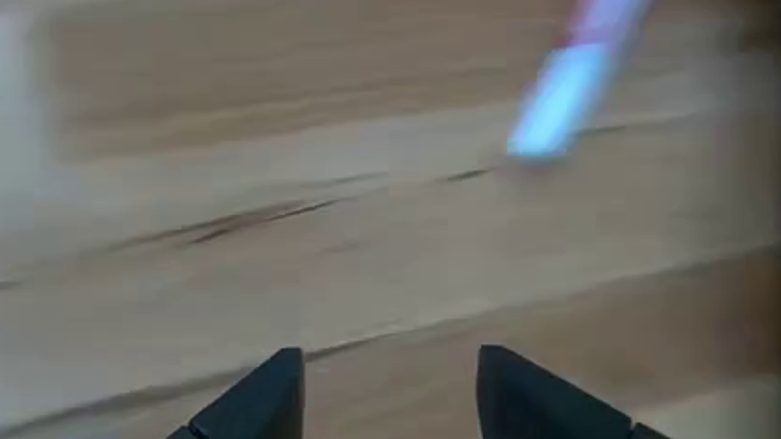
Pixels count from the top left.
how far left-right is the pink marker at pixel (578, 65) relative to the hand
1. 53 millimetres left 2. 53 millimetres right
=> 2.
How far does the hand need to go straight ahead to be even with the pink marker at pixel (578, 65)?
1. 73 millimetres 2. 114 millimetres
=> 1.
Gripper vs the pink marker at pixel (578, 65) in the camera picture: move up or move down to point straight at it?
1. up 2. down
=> 1.
